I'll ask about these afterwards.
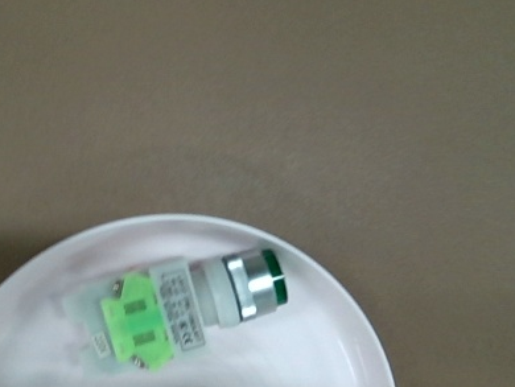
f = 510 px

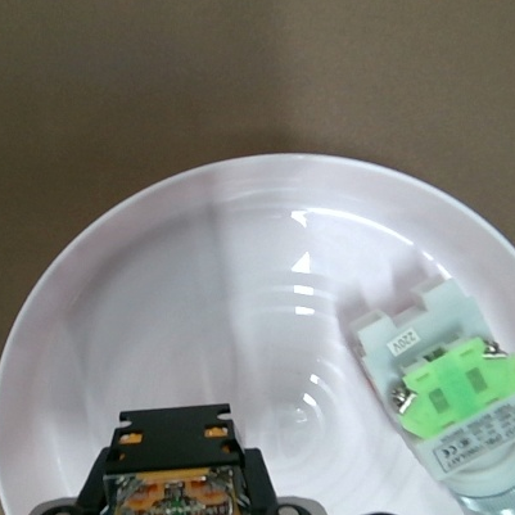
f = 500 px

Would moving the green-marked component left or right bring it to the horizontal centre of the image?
left
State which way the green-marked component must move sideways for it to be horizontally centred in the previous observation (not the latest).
right
